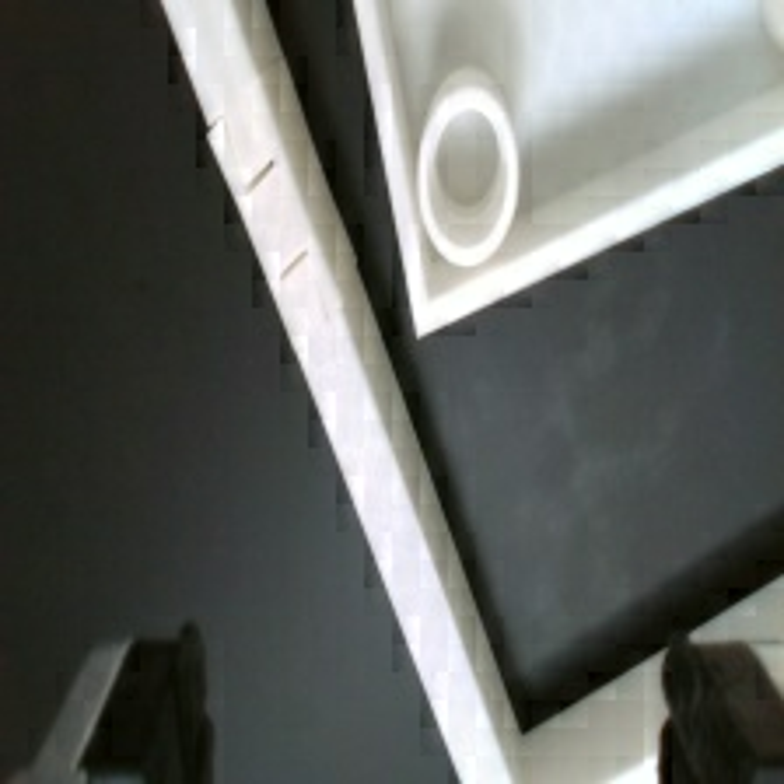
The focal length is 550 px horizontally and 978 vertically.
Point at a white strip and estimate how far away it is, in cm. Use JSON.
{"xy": [351, 404], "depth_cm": 20.2}
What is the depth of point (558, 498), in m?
0.233
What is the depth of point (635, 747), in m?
0.226
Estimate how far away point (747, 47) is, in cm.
18.2
